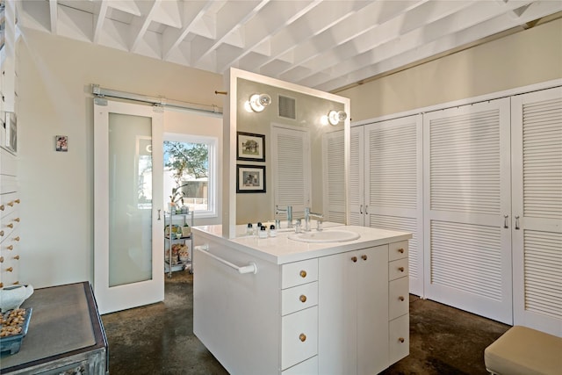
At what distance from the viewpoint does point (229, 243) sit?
1876mm

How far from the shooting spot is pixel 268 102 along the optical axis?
6.82 ft

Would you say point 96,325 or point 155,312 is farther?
point 155,312

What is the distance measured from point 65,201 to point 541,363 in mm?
3632

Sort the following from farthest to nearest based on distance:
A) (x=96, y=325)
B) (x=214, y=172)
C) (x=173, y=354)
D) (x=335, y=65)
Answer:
(x=214, y=172) > (x=335, y=65) > (x=173, y=354) > (x=96, y=325)

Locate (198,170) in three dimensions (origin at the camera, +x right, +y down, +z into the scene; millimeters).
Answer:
(-1405, -283, 4863)

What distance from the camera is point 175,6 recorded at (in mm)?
2475

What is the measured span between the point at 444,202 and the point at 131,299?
3.48 metres

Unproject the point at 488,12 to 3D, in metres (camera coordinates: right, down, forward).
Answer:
(1.68, -1.41, 2.32)

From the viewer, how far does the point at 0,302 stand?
118cm

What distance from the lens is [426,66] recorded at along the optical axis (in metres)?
3.23

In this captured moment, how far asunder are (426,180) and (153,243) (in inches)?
123

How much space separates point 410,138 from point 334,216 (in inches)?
60.0

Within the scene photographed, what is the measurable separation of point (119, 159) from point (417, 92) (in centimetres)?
337

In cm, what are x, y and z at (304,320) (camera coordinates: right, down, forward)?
(13, 72, 154)

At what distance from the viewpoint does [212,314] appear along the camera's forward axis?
82.0 inches

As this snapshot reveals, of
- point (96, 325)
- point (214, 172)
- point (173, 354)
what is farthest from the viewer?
point (214, 172)

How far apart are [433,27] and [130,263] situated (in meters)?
3.85

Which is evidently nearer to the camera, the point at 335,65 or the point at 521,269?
the point at 521,269

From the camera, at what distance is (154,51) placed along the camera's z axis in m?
3.14

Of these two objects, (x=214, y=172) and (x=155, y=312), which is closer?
(x=155, y=312)

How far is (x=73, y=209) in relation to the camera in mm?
2779

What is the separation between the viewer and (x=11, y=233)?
2.09 metres
